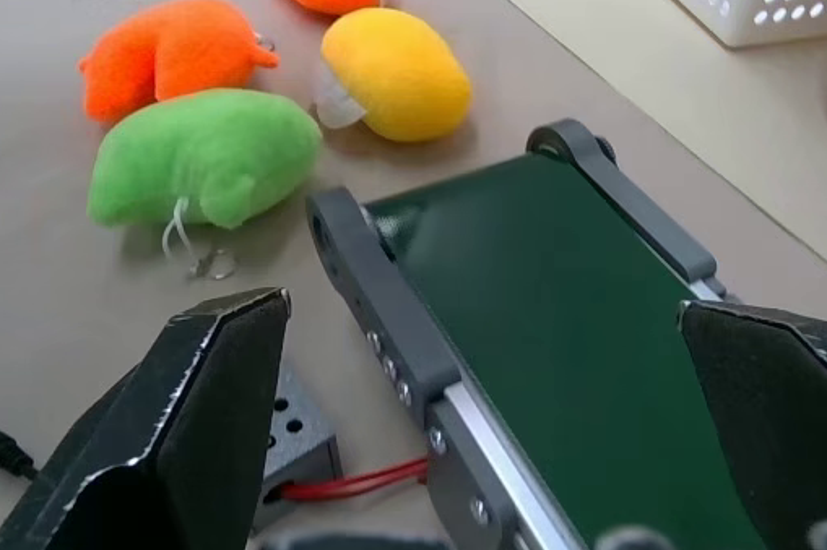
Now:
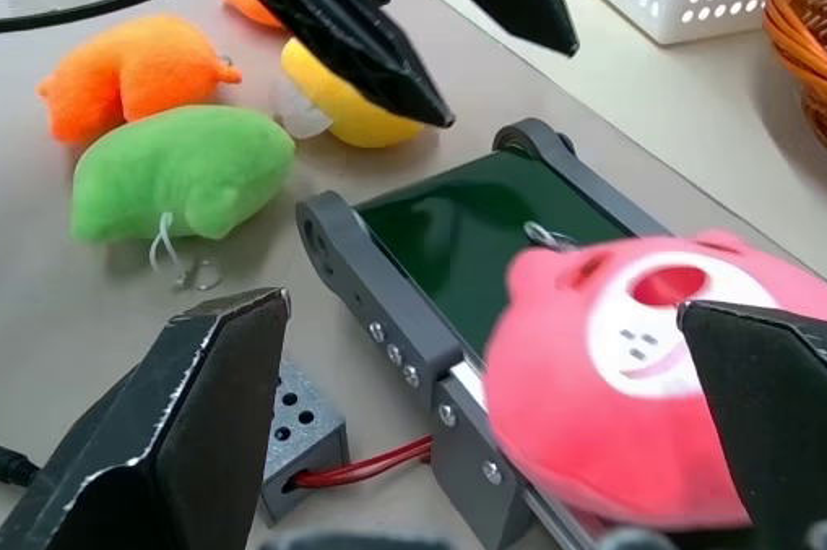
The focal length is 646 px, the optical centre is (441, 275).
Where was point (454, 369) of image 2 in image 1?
[448, 390]
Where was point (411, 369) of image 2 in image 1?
[405, 386]
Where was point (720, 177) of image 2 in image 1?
[781, 195]
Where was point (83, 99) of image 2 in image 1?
[117, 77]
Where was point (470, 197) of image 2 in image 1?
[491, 201]
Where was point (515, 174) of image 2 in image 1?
[545, 179]
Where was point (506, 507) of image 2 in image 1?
[492, 547]
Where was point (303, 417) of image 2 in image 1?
[291, 426]
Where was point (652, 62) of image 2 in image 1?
[717, 65]
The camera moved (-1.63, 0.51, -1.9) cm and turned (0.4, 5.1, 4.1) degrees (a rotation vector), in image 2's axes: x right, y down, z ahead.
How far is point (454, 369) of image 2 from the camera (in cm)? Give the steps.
Same point in image 1: (448, 390)
Lens distortion: small
Corrected for the turn = (448, 390) rotated by (-0.4, -5.1, -4.1) degrees = (399, 396)
Disparity in x = 399 - 454 = -55 px
Pixels from centre = 399 - 441 = -42 px
Depth = (focal length · move right - pixels from centre · move ahead) / disparity = (646 · (-1.63) - (-42) · (-1.9)) / (-55) = (-1052.98 - 79.8) / (-55) = -1132.78 / (-55) = 20.6 cm
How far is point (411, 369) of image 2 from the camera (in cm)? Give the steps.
Same point in image 1: (405, 386)
Lens distortion: small
Corrected for the turn = (405, 386) rotated by (-0.4, -5.1, -4.1) degrees = (355, 396)
Disparity in x = 355 - 411 = -56 px
Pixels from centre = 355 - 441 = -86 px
Depth = (focal length · move right - pixels from centre · move ahead) / disparity = (646 · (-1.63) - (-86) · (-1.9)) / (-56) = (-1052.98 - 163.4) / (-56) = -1216.38 / (-56) = 21.7 cm
